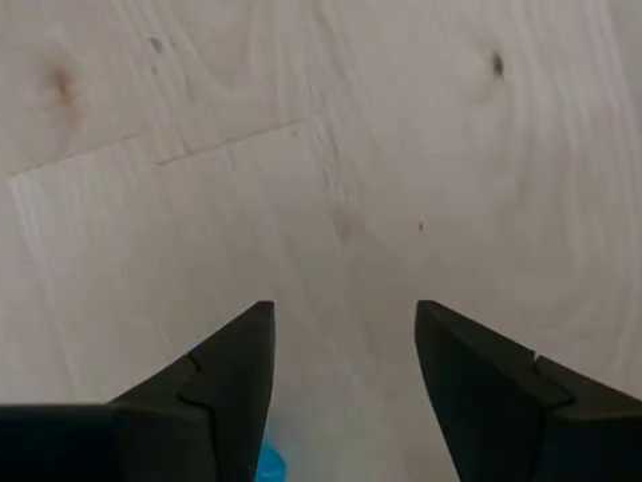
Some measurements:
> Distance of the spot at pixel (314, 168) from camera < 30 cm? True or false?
True
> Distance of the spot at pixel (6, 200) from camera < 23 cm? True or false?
True
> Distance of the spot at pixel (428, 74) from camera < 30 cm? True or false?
True
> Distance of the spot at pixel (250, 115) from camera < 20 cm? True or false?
True
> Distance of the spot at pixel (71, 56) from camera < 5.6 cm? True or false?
False
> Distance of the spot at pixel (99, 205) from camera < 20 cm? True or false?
True
